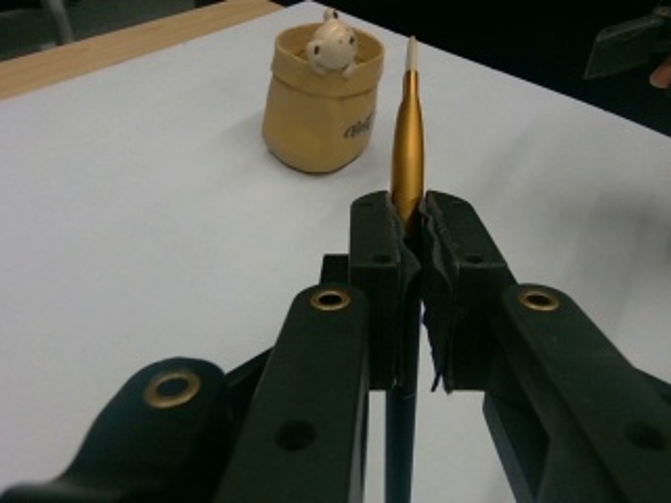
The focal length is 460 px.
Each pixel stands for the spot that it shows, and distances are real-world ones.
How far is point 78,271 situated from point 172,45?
12.95 inches

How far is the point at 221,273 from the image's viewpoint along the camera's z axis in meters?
0.261

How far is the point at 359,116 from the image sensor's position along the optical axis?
1.018 feet

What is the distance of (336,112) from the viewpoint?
0.973ft

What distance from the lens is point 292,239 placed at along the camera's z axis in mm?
284

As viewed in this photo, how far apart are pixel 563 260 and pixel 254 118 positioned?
25.8 cm

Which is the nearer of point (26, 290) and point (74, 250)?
point (26, 290)

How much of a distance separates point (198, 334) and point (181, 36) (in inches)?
15.69

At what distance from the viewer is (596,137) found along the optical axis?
1.342ft

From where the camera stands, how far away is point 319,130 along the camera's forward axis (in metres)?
0.304

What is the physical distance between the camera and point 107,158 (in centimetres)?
32.3

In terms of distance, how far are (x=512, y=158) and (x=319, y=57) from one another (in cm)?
19.4

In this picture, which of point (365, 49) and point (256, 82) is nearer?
point (365, 49)

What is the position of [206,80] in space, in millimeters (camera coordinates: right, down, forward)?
(-112, -150, 409)

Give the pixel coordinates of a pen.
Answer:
(407, 126)

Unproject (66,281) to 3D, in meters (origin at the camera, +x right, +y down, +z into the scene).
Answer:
(-0.139, 0.016, 0.249)

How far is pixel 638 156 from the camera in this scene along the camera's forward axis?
1.287 ft

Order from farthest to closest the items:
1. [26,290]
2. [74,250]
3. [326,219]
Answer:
[326,219], [74,250], [26,290]
